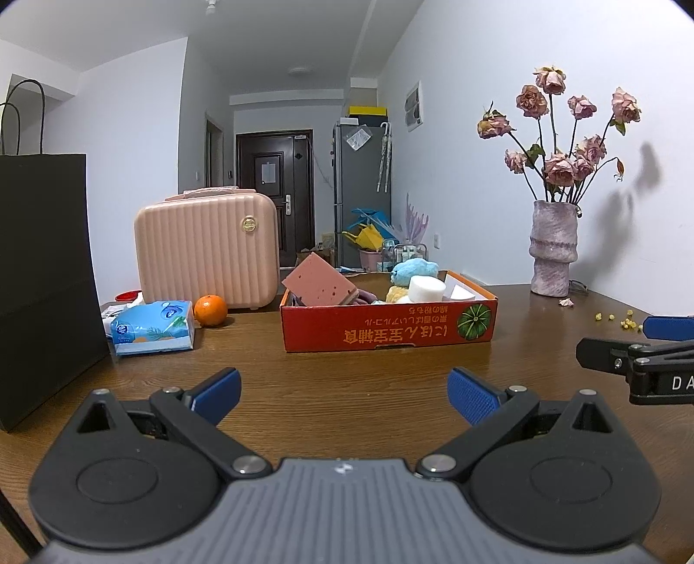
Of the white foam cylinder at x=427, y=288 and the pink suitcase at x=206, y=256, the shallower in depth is the white foam cylinder.
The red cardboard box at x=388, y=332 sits 46.4 cm from the camera.
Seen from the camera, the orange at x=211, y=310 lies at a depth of 55.5 cm.
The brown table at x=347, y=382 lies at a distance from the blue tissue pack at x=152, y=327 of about 30.8 cm.
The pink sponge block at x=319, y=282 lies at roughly 48.4 cm from the camera.
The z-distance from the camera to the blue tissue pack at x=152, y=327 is 43.4 cm.
